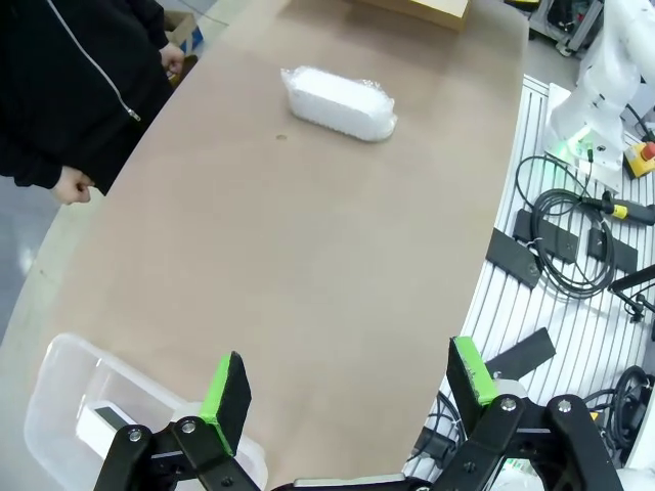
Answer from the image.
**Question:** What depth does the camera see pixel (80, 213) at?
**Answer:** 1.561 meters.

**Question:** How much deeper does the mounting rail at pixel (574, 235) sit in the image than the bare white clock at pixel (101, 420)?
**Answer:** 0.257 meters.

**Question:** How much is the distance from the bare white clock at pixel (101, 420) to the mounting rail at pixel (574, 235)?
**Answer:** 0.882 meters.

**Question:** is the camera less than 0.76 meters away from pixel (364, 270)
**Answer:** Yes.

